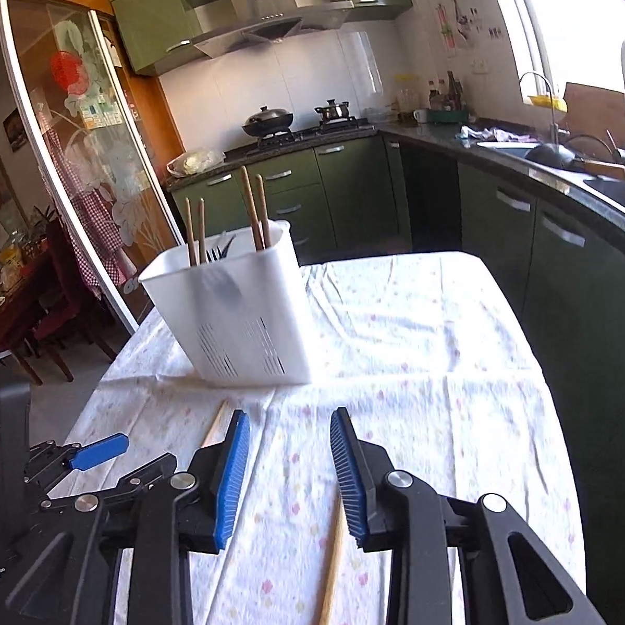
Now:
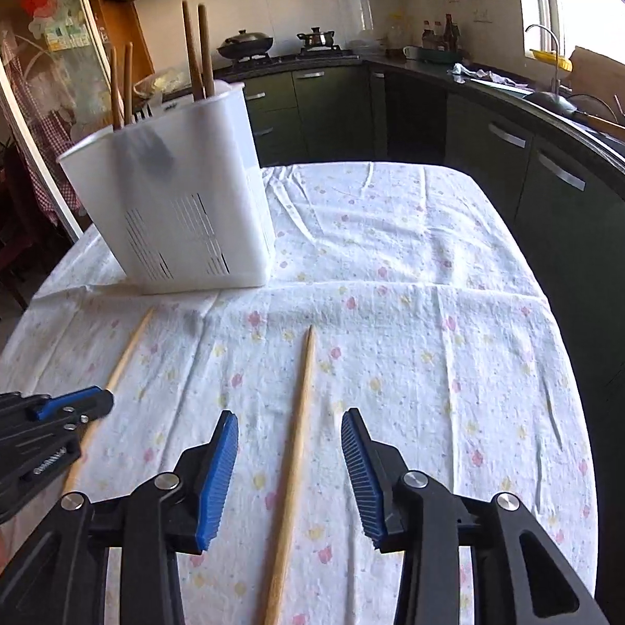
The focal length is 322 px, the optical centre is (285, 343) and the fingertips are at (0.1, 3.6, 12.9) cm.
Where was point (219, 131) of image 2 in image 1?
[275, 274]
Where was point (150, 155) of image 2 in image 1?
[222, 287]
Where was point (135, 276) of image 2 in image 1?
[204, 373]
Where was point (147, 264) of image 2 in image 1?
[216, 365]
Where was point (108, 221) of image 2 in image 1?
[183, 330]
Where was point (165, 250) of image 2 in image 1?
[232, 356]
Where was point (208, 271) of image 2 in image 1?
[267, 372]
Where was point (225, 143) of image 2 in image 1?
[280, 281]
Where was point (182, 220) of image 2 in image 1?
[247, 335]
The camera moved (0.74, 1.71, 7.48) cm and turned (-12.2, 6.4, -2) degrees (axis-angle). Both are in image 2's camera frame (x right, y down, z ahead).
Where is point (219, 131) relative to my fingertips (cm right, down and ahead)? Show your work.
Same point in image 1: (275, 274)
Lens distortion: too large to triangulate
Depth ≈ 15.7 cm
Right of the camera ≈ -3.9 cm
Down from the camera ≈ -12.5 cm
From the fingertips = (right, down, depth) − fingertips = (-3.9, -12.5, 15.7) − (0.1, 3.6, 12.9) = (-4.0, -16.1, 2.8) cm
Between the fingers? no
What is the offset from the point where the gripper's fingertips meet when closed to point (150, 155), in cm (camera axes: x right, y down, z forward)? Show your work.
Same point in image 1: (222, 287)
Lens distortion: too large to triangulate
Depth ≈ 16.8 cm
Right of the camera ≈ -8.7 cm
Down from the camera ≈ -12.1 cm
From the fingertips = (right, down, depth) − fingertips = (-8.7, -12.1, 16.8) − (0.1, 3.6, 12.9) = (-8.8, -15.7, 3.9) cm
Between the fingers? no
